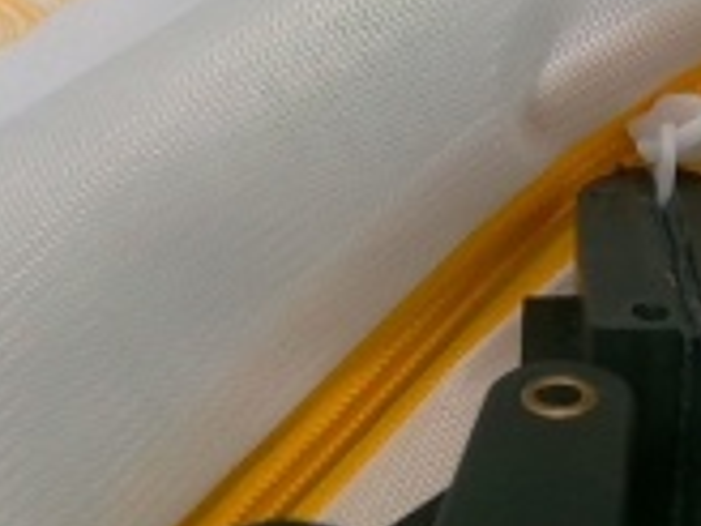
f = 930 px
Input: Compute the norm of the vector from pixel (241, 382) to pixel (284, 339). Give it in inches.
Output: 0.2 inches or so.
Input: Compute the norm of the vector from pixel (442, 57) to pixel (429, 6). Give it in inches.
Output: 0.2 inches or so.
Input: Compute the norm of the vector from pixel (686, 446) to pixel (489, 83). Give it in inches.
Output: 1.6 inches or so.
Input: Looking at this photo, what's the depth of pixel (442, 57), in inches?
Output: Roughly 3.6 inches from the viewpoint.
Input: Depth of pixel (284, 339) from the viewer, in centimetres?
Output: 9.5 centimetres from the camera.
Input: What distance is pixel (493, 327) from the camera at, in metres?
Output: The camera is 0.102 metres from pixel (493, 327).
